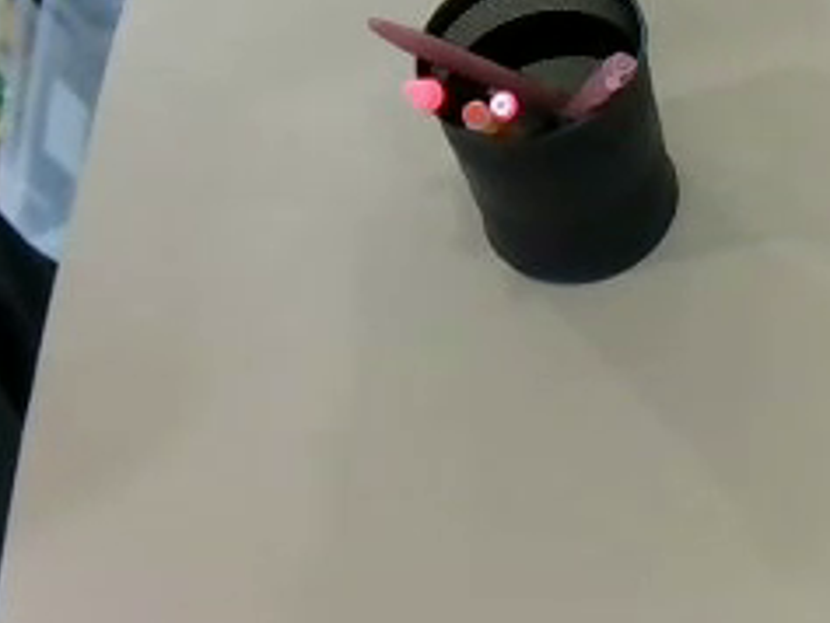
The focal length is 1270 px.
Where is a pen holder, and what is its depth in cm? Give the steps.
Location: (576, 190)
Opposite edges: (451, 142), (654, 101)
Apparent size = √((654 - 451)² + (142 - 101)²) = 207 px
True size ≈ 7.3 cm
Depth = focal length · true size / apparent size = 1270 · 7.3 / 207 = 44.8 cm
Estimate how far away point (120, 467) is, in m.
0.504
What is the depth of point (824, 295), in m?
0.485
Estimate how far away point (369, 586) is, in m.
0.460
